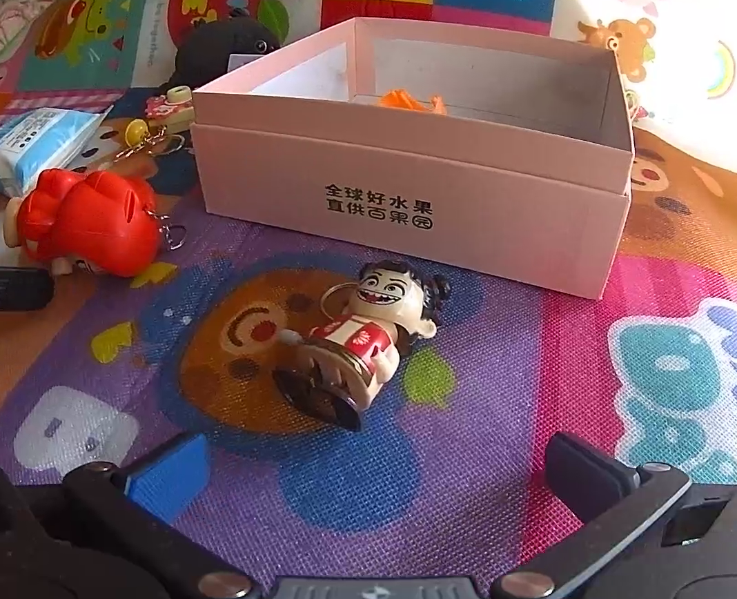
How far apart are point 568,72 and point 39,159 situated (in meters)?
0.366

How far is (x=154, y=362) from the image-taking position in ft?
0.618

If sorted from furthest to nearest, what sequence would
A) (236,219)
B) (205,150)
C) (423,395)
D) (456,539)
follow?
(236,219)
(205,150)
(423,395)
(456,539)

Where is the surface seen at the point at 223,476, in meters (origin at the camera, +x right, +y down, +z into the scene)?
(-0.046, 0.056, 0.152)

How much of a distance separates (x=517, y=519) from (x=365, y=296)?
0.284 ft

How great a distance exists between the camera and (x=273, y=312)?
208mm

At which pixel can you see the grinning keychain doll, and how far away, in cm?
[369,330], 16.4 cm

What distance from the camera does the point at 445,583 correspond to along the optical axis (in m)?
0.057

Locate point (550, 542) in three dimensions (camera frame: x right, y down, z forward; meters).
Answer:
(0.052, 0.069, 0.130)

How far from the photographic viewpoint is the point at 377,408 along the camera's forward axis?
171 mm

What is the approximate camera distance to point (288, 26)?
0.423m

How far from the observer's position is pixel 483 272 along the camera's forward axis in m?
0.219

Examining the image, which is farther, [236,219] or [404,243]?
[236,219]

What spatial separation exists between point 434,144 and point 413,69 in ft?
0.678

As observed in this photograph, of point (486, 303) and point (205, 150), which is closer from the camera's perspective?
point (486, 303)

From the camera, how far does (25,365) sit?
0.186 m

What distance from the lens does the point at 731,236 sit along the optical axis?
0.266m

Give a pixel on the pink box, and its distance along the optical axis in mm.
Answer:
[410,192], 208 mm

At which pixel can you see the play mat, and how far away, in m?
(507, 371), 0.181 m

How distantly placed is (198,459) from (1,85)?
66.4 cm
